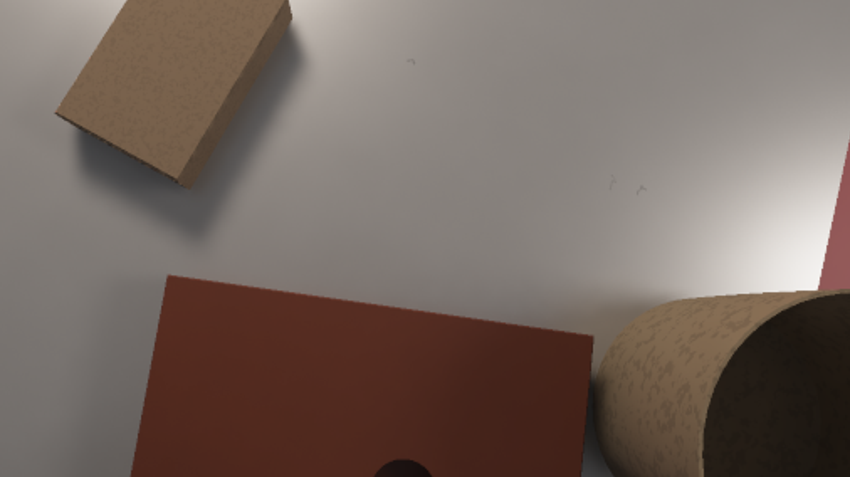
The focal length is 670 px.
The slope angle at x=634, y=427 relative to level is 89 degrees.
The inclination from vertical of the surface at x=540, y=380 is 90 degrees.
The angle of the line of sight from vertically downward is 8 degrees.
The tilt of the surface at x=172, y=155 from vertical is 90 degrees.
